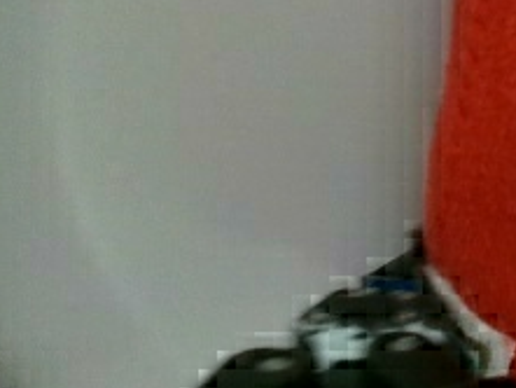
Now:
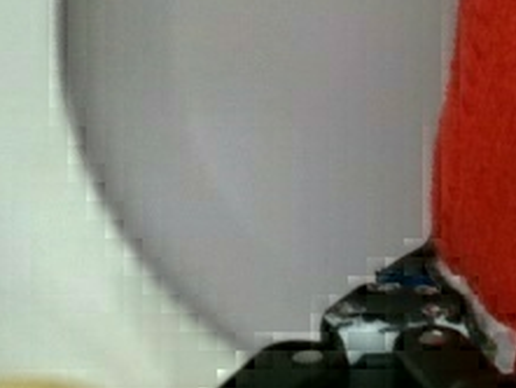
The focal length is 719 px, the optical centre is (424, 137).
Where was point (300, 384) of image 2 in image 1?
on the gripper
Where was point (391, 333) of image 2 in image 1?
moved
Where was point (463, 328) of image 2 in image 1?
on the gripper
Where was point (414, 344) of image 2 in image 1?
on the gripper
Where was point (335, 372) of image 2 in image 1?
on the gripper
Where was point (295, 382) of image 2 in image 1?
on the gripper
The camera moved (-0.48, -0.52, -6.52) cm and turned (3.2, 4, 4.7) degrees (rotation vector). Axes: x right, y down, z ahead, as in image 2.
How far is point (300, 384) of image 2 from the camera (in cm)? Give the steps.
Same point in image 1: it moves with the camera, so can't triangulate
Depth by eye ≈ 9.7 cm
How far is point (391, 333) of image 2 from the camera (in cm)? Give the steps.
Same point in image 1: it moved, so can't triangulate
Depth by eye ≈ 11.3 cm
